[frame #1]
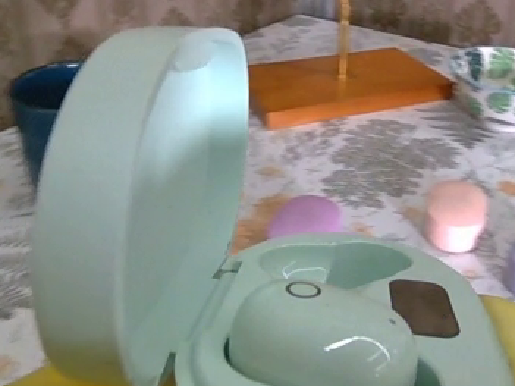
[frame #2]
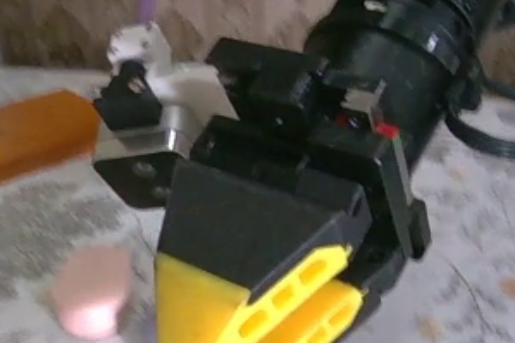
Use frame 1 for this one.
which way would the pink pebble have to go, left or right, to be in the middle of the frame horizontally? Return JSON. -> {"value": "left"}
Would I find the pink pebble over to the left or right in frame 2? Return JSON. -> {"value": "left"}
